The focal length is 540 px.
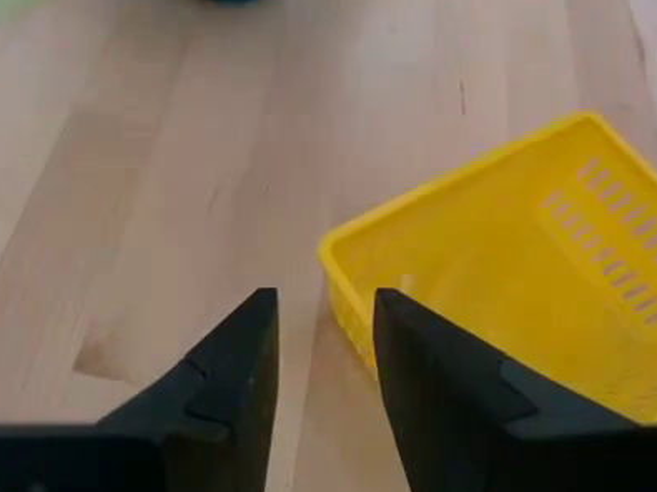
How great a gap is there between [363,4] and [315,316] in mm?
210

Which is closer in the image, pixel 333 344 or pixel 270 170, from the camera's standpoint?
pixel 333 344

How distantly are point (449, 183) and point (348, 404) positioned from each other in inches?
3.76

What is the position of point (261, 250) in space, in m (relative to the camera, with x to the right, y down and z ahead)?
(-0.030, 0.002, 0.241)

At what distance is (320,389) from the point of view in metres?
0.22

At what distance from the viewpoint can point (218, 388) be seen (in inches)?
2.56

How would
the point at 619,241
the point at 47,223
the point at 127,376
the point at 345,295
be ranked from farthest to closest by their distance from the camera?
1. the point at 619,241
2. the point at 47,223
3. the point at 127,376
4. the point at 345,295

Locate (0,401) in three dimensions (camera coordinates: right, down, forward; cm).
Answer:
(-12.0, 5.7, 18.8)

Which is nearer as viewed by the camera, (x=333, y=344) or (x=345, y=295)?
(x=345, y=295)

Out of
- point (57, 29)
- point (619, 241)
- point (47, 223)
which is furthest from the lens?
point (57, 29)

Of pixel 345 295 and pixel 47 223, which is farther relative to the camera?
pixel 47 223

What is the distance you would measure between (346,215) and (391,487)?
0.12m

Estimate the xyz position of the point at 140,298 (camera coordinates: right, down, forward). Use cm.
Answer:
(-7.8, 2.2, 21.8)

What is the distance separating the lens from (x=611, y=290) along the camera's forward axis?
0.26 metres

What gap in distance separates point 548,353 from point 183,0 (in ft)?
0.89

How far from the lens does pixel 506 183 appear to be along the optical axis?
0.25 m

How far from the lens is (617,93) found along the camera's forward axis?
0.34 metres

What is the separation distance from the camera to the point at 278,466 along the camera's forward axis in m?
0.20

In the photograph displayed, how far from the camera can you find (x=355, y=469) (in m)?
0.21

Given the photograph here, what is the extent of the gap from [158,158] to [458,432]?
214 mm

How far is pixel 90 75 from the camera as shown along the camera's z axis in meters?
0.27

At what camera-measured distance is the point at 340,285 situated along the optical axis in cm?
18.2

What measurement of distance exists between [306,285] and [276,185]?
53mm
